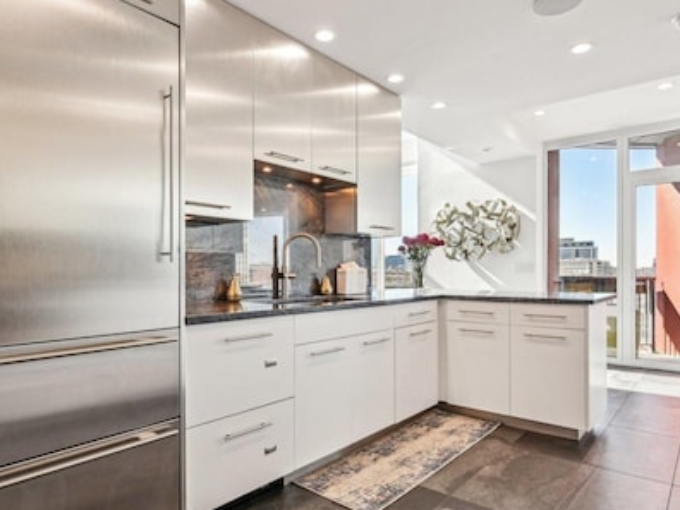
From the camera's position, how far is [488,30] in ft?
8.84

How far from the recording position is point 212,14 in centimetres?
230

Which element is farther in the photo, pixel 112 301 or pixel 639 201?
pixel 639 201

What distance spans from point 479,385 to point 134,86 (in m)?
2.72

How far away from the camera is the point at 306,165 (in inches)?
112

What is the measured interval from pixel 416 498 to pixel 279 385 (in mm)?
825

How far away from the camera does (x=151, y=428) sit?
1.64 meters

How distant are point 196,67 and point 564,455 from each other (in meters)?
2.84

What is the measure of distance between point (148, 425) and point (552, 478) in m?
1.98

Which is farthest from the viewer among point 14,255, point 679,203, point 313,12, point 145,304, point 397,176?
point 679,203

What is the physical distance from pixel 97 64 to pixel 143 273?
0.72 m

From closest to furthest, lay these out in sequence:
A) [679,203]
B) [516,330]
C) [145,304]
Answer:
[145,304] < [516,330] < [679,203]

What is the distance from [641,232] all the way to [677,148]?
901 mm

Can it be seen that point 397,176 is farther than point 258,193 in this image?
Yes

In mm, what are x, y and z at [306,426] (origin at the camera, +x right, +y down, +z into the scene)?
(-169, 858, 2279)

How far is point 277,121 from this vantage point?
2.65 m

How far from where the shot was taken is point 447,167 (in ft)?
21.4

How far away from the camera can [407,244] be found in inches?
154

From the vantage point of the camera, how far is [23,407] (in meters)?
1.33

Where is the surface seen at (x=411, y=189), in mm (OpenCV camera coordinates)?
(1027, -937, 6797)

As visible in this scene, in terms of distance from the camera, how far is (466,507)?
6.73 feet

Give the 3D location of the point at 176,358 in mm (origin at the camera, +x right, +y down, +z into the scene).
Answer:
(-618, 390, 1716)
